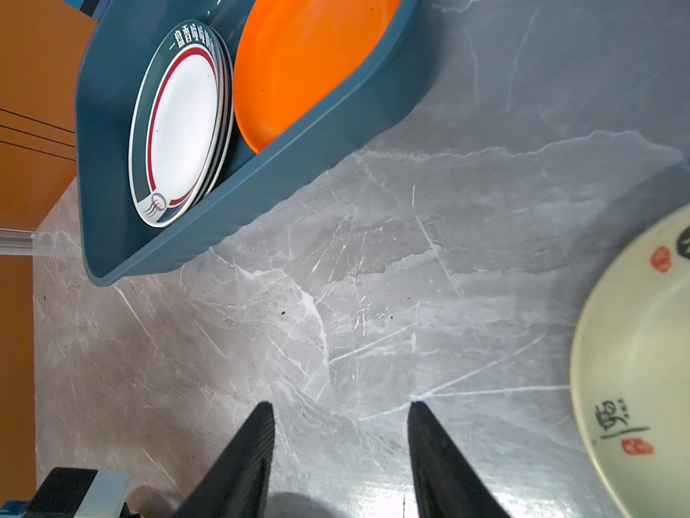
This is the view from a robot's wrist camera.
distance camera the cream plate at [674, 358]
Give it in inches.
4.7 inches
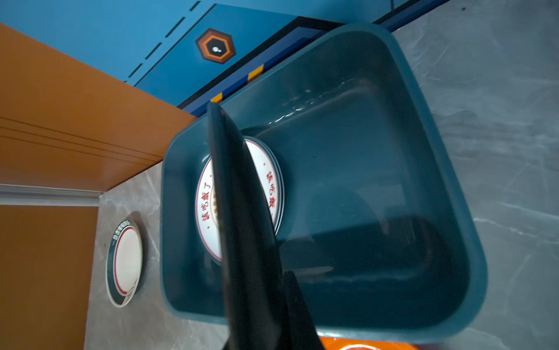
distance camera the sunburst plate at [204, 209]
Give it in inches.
13.2 inches
